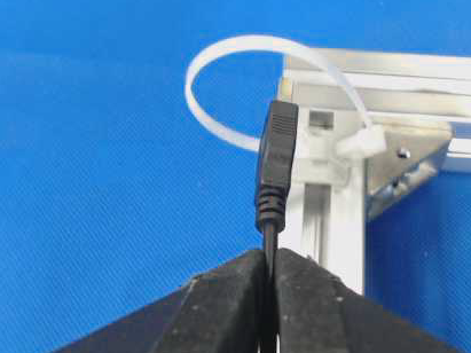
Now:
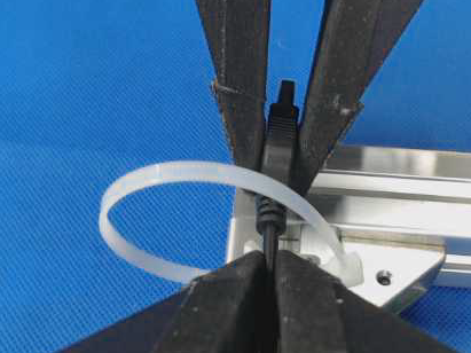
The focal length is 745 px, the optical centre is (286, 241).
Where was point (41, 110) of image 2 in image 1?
[107, 34]
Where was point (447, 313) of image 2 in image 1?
[454, 195]
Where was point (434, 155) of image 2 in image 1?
[444, 58]
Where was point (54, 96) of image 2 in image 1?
[117, 23]
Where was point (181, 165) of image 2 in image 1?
[245, 37]
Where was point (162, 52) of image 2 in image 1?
out of view
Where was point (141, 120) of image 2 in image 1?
[192, 43]
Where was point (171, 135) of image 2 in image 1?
hidden
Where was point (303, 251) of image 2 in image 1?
[334, 131]
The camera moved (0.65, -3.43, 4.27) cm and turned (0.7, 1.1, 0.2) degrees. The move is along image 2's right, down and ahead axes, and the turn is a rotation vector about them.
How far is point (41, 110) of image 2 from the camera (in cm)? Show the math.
In image 1: (107, 34)
Lens distortion: small
Corrected for the turn = (107, 34) rotated by (-0.7, -1.1, -0.2) degrees = (92, 43)
Parallax in y = 43 - 110 = -67 px
Pixels from centre = 43 - 241 = -198 px
Depth = (focal length · move down - pixels from centre · move ahead) / parallax = (745 · (-3.43) - (-198) · 4.27) / (-67) = (-2555.35 - (-845.46)) / (-67) = -1709.89 / (-67) = 25.5 cm
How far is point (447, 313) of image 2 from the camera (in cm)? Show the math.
In image 1: (454, 195)
Lens distortion: small
Corrected for the turn = (454, 195) rotated by (-0.7, -1.1, -0.2) degrees = (439, 204)
Parallax in y = 204 - 313 = -109 px
Pixels from centre = 204 - 241 = -37 px
Depth = (focal length · move down - pixels from centre · move ahead) / parallax = (745 · (-3.43) - (-37) · 4.27) / (-109) = (-2555.35 - (-157.99)) / (-109) = -2397.36 / (-109) = 22.0 cm
